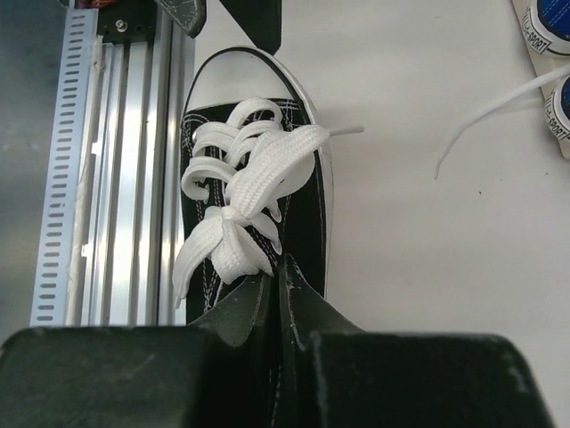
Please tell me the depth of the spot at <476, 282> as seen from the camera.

13in

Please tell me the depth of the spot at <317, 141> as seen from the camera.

5in

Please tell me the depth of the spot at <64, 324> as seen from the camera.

14in

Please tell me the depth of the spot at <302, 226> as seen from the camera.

7in

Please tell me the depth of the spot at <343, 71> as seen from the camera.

15in

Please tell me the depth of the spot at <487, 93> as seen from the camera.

14in

